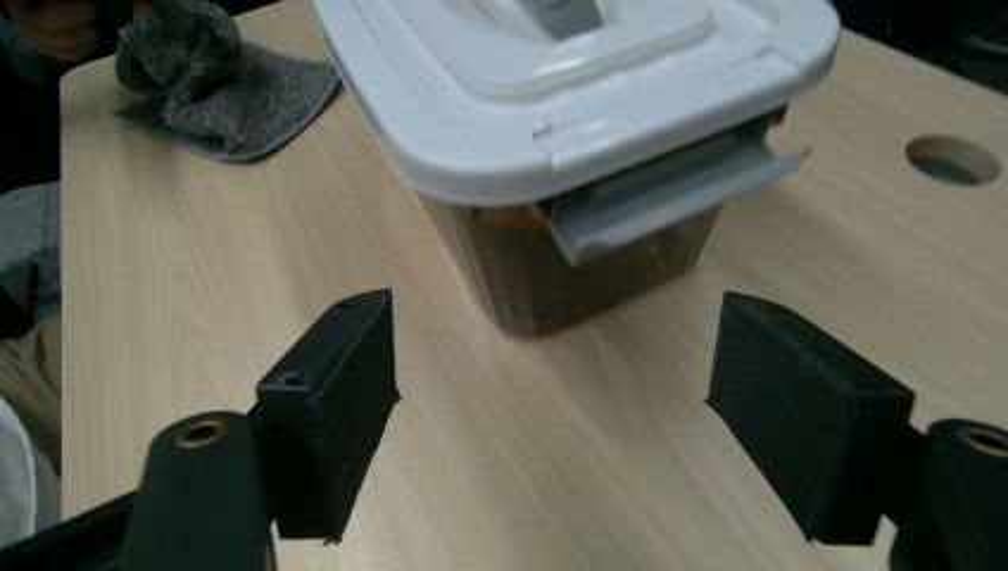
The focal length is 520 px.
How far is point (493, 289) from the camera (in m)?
0.239
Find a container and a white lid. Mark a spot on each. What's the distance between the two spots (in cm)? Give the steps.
Container: at (571, 115), depth ≈ 16.5 cm
White lid: at (512, 113), depth ≈ 16.8 cm
Difference in the image plane ≈ 1.9 cm
Depth difference = 16.8 - 16.5 = 0.3 cm
Straight-line distance = √(difference in the image plane² + depth difference²) = √(1.9² + 0.3²) = 1.9 cm
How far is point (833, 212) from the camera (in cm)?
30.2
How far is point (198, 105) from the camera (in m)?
0.385
